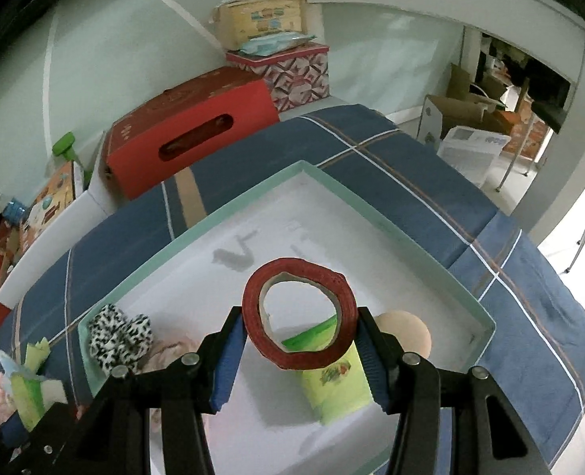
Please report the distance between the lens and pixel x=396, y=276. Give it in metres.
0.190 meters
At what distance from the camera does pixel x=210, y=312 appear? Give it in metres.
0.197 meters
How far apart are pixel x=120, y=249 and pixel x=216, y=201 in real space, point to point? Give it in metres.
0.146 meters
Find the depth of pixel x=494, y=289. Give it in metres.
0.164 meters
Distance of pixel x=313, y=89 from camera < 1.2 meters? (Y/N)
Y
How far is pixel x=483, y=215 from where the picture was taken? Give it in metres.
0.213 meters
